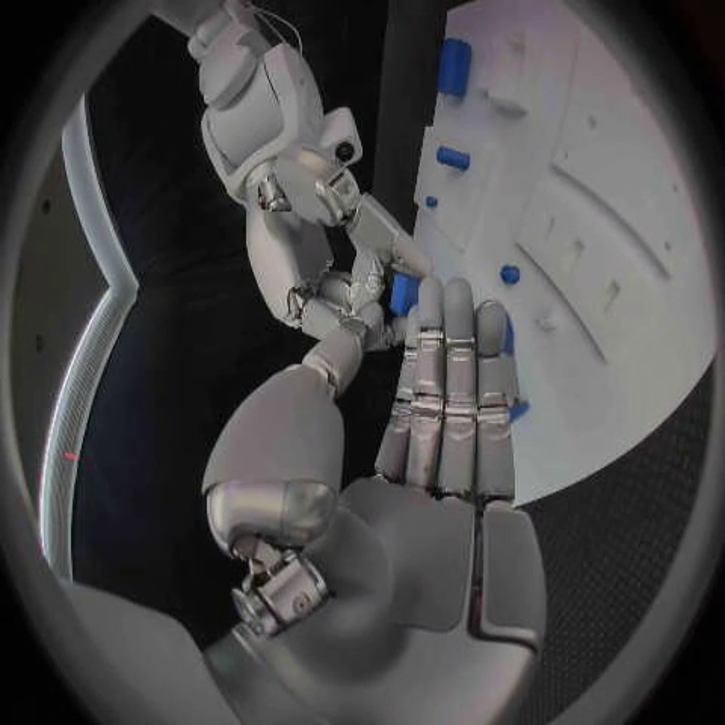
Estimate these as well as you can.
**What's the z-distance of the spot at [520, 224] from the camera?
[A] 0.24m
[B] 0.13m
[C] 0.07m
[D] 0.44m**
B

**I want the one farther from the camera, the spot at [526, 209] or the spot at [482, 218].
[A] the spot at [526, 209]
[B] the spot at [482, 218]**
B

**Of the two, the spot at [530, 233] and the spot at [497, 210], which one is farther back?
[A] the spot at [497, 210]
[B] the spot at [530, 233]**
A

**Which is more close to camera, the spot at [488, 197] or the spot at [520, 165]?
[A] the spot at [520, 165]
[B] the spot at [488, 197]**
A

